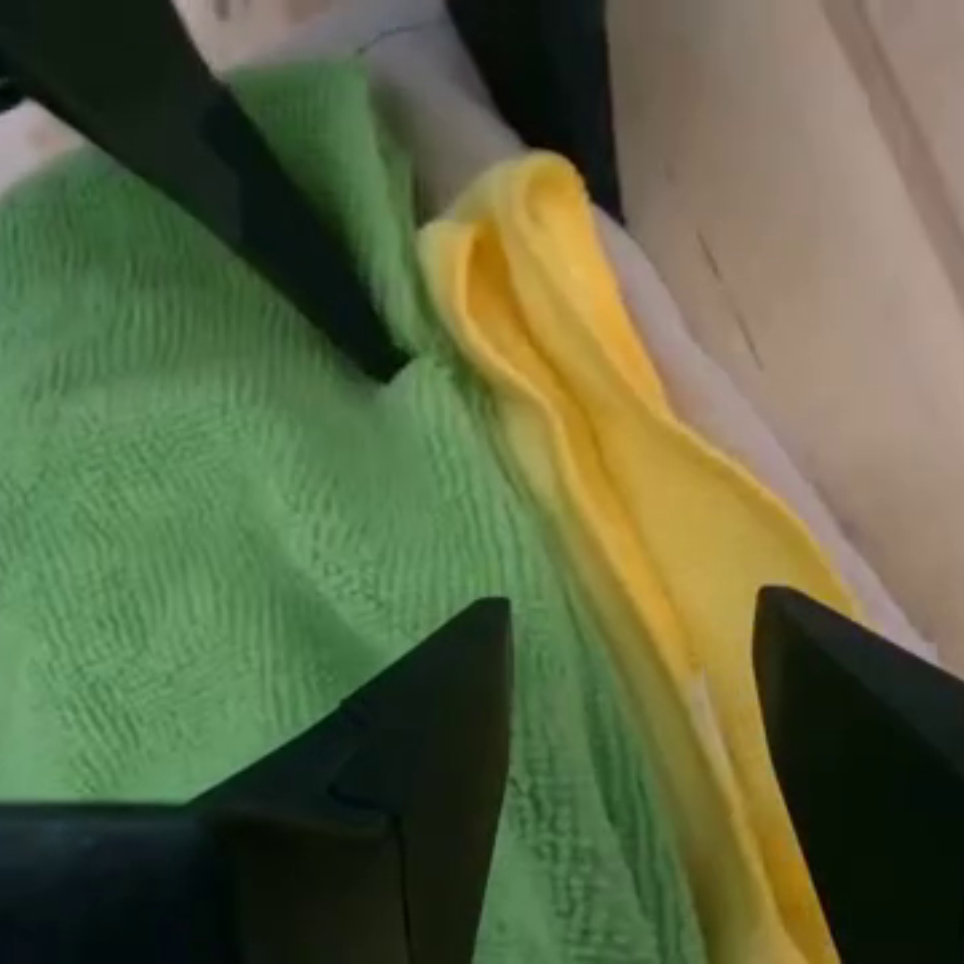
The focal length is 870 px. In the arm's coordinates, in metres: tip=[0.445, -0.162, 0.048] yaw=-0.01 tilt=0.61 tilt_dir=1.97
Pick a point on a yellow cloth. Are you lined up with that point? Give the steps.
Yellow cloth: pixel (678, 534)
Spot straight below the gripper: (673, 647)
Offset right in the image: about 0.002 m
Offset up in the image: about 0.018 m
Image right, in the arm's axes = (cos(yaw), sin(yaw)) = (cos(-0.01), sin(-0.01)) = (1.000, -0.010)
Image up, in the arm's axes = (-sin(yaw), cos(yaw)) = (0.010, 1.000)
Move = offset right * image right + offset up * image up = 0.002 * (1.000, -0.010) + 0.018 * (0.010, 1.000) = (0.002, 0.018) m
Target = tip + move = (0.445, -0.162) + (0.002, 0.018) = (0.447, -0.144) m
Distance to move = sqrt(0.002^2 + 0.018^2) = 0.018 m
Lined up (within 0.02 m)? 0.018 < 0.02, so yes
